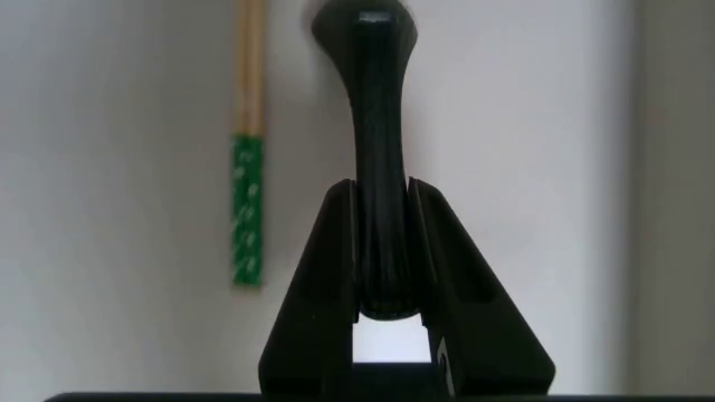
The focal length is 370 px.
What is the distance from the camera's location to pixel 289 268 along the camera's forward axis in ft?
0.632

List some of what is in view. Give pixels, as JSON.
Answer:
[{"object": "black spoon", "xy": [372, 78]}]
